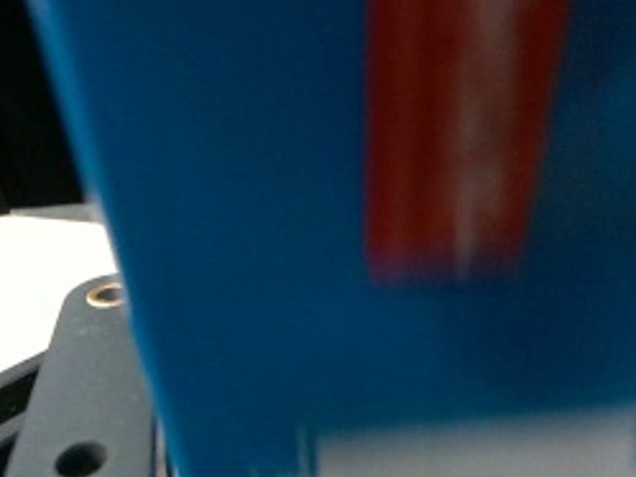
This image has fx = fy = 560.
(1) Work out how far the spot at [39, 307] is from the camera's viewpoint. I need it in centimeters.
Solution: Around 47.4 cm.
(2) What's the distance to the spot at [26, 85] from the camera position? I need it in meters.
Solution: Roughly 1.318 m.
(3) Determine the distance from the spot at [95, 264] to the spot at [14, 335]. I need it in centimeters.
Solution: approx 10.5 cm
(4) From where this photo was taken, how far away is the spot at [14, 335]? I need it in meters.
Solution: That's 0.446 m.
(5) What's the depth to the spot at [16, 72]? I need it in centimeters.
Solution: Depth: 129.6 cm.
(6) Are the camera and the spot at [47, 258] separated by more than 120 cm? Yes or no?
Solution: no
